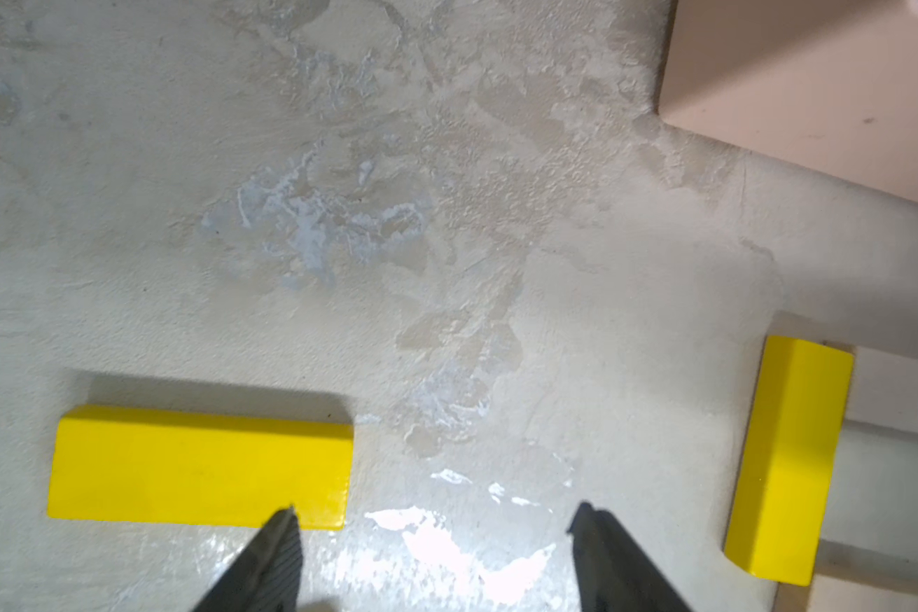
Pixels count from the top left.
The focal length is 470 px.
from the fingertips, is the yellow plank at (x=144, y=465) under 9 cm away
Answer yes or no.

no

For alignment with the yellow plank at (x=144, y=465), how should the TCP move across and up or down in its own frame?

left 9.8 cm, down 3.1 cm

